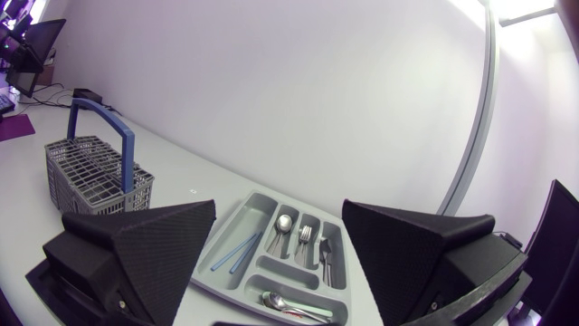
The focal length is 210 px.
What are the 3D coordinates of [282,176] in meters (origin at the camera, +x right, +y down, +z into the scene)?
(0.006, 0.091, 0.794)

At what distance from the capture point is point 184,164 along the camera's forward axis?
0.68m

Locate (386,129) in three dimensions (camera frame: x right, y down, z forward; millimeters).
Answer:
(406, -91, 715)

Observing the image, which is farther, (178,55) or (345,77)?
(178,55)

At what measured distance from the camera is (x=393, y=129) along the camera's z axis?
0.71 meters

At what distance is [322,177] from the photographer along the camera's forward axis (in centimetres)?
77.7

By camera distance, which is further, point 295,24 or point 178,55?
point 178,55

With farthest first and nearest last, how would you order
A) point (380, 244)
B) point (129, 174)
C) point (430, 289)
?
point (129, 174), point (380, 244), point (430, 289)

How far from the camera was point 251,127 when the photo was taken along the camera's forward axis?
776 millimetres

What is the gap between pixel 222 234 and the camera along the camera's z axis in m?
0.37

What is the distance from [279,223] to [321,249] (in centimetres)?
13.6

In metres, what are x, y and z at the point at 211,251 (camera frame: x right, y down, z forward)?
(-0.126, 0.178, 0.326)

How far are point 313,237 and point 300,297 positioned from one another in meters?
0.23

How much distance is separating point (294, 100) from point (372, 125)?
0.31 meters

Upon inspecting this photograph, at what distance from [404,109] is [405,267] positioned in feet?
2.64

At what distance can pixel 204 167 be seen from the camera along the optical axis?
0.74 meters

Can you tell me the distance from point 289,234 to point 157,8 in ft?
3.88

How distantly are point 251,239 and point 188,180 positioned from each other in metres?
0.28

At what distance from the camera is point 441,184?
28.15 inches

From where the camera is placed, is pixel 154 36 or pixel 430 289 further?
pixel 154 36

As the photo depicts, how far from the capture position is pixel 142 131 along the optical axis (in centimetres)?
78.5

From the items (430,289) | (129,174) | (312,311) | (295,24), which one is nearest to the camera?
(430,289)

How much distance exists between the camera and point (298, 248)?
0.47 m
